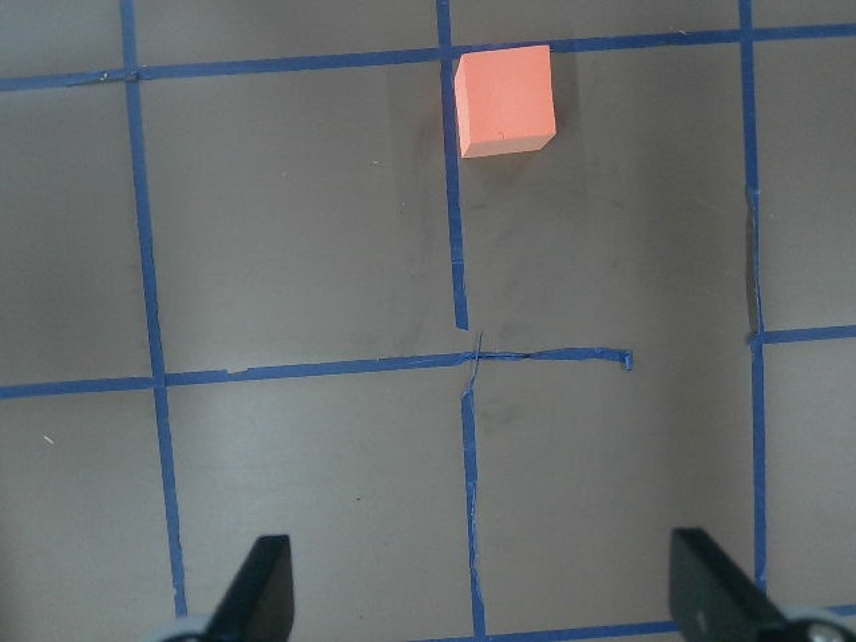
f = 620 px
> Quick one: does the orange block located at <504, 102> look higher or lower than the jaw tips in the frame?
Higher.
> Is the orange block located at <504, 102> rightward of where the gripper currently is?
Yes.
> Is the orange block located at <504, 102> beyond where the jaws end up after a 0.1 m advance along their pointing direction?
Yes.
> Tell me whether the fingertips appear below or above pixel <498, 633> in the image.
Above.
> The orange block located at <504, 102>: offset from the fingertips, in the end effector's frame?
Right by 0.037 m, up by 0.181 m, forward by 0.289 m.
